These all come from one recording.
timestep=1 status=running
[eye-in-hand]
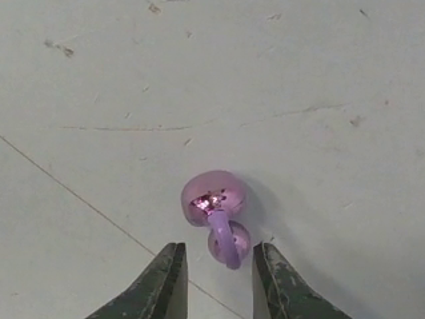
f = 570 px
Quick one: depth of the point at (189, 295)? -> The camera is 18.1 centimeters from the point at (189, 295).
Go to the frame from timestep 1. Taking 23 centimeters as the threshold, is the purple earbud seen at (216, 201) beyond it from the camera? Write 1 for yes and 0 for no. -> 0
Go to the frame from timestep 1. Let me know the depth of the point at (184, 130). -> Its depth is about 16.1 centimeters.
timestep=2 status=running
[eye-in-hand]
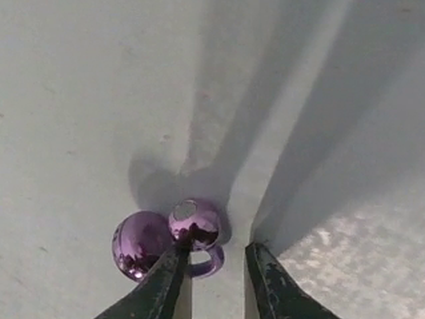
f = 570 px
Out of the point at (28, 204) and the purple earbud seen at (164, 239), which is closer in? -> The purple earbud seen at (164, 239) is the nearer one.
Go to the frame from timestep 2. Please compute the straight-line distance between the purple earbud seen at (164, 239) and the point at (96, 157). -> Around 2.7 centimeters.
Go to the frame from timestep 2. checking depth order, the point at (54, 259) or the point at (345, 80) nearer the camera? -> That would be the point at (345, 80).
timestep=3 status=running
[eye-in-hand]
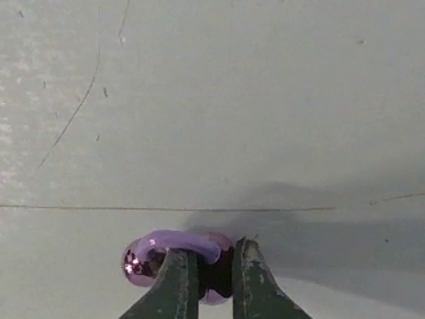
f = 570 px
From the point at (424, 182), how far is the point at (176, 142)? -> Straight line: 6.0 centimeters.
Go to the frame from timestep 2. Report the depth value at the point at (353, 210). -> It's 12.5 centimeters away.
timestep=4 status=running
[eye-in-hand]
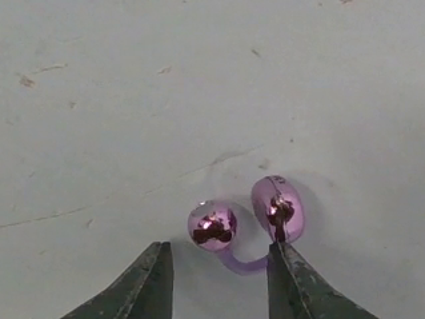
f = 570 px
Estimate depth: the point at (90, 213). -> 14.1 centimeters.
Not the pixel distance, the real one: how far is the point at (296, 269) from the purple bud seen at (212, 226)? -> Estimated: 3.7 centimeters.
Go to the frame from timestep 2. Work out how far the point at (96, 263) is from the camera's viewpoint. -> The depth is 18.3 centimeters.
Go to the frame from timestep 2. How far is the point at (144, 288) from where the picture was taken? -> 10.7 centimeters, roughly.
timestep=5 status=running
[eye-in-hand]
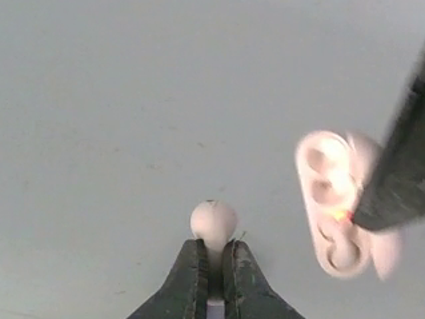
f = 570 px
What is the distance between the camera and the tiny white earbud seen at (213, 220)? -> I'd say 15.1 centimeters.
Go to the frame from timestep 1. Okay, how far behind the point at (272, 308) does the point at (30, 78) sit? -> It's 5.6 centimeters farther away.
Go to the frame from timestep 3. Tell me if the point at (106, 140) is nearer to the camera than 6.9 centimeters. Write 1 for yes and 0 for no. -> 0
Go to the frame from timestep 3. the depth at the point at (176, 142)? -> 14.7 centimeters, roughly.
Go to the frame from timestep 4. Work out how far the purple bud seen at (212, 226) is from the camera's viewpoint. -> Around 15.2 centimeters.
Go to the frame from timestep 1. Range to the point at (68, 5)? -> Maybe 14.6 centimeters.
